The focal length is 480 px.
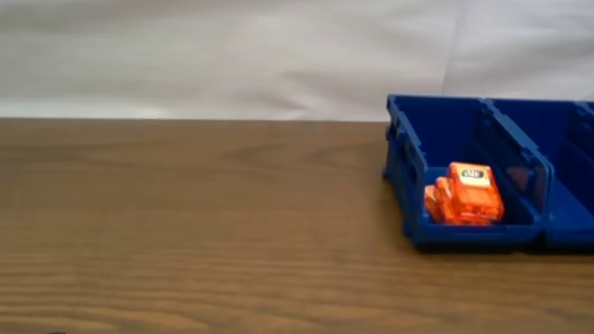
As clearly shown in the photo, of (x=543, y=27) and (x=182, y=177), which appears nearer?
(x=182, y=177)

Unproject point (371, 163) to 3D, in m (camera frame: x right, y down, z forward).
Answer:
(0.083, -0.004, 0.531)

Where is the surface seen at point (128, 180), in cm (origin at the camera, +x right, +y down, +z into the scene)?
(-17.1, 1.5, 48.2)

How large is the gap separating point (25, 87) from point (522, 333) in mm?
606

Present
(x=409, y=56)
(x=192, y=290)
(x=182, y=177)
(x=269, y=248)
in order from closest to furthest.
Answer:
(x=192, y=290), (x=269, y=248), (x=182, y=177), (x=409, y=56)

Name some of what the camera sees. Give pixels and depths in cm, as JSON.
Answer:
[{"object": "tray", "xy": [525, 232], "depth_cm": 36.9}]

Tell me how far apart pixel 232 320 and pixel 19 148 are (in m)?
0.368

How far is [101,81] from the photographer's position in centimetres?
59.3

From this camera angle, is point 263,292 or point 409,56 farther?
point 409,56

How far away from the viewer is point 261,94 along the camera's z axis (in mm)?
604

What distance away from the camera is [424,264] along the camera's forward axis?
38.1cm

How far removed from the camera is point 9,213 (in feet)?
1.400

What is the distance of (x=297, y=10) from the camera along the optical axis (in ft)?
1.824

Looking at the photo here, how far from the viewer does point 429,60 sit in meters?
0.586

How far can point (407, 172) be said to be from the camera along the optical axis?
40.7 centimetres

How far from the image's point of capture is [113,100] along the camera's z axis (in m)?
0.605

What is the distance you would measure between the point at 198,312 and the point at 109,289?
2.89 inches

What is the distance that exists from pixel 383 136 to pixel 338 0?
169 millimetres
